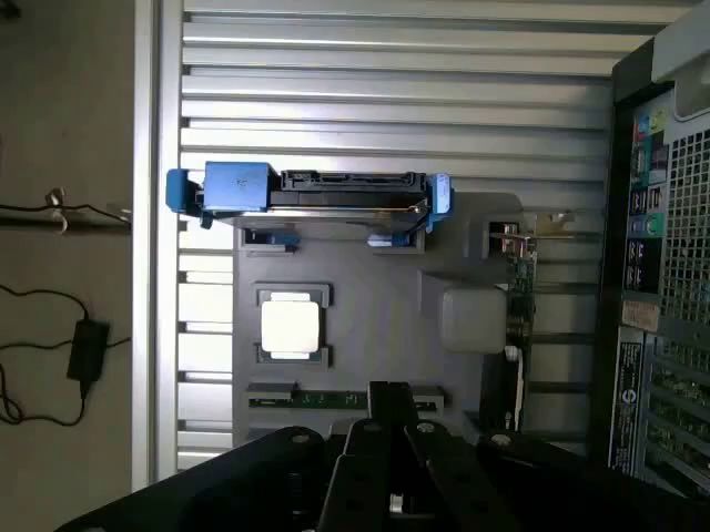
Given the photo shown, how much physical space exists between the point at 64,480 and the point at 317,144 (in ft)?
4.468

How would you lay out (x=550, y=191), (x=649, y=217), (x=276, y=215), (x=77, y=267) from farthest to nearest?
1. (x=77, y=267)
2. (x=550, y=191)
3. (x=649, y=217)
4. (x=276, y=215)

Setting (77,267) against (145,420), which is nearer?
(145,420)

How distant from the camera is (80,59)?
46.31 inches

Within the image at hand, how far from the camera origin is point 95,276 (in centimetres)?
117.8

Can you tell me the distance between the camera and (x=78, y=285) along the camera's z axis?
1.181m

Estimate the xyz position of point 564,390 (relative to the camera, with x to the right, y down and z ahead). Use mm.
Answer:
(164, 94, 339)

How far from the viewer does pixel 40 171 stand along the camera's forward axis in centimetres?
118.9

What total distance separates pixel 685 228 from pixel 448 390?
187mm

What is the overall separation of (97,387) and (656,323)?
1317 millimetres

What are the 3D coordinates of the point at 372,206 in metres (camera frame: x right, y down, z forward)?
(0.007, -0.027, 0.181)

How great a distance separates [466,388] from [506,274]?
0.105 m

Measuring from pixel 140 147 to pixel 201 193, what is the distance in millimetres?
194

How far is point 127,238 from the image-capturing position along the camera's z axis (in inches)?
46.25

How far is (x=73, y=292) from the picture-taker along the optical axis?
3.877 feet

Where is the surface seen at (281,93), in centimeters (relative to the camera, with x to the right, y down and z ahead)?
(-5.6, -13.7, 33.4)

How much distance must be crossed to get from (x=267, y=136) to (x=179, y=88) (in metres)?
0.079

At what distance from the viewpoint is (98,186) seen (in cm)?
118.4

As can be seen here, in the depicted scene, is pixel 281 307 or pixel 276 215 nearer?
pixel 276 215

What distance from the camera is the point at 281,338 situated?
31.9 centimetres

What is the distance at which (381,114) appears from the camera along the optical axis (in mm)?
333

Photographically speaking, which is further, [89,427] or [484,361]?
[89,427]

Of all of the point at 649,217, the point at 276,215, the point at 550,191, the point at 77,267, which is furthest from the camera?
the point at 77,267
